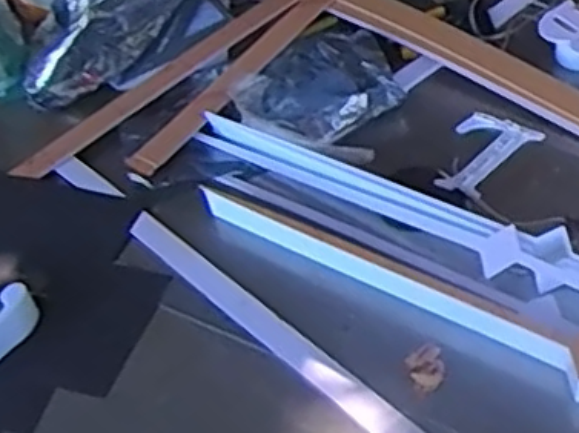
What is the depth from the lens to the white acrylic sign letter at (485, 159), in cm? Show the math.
Opposite edges: (505, 118), (474, 198)
Real size parallel to the image plane ~ 9.7 cm
Apparent size = sqrt((505 - 474)**2 + (198 - 118)**2) = 86 px
Focal length ~ 890 px
Distance from the camera = focal length * real size / apparent size = 890 * 9.7 / 86 = 100.4 cm
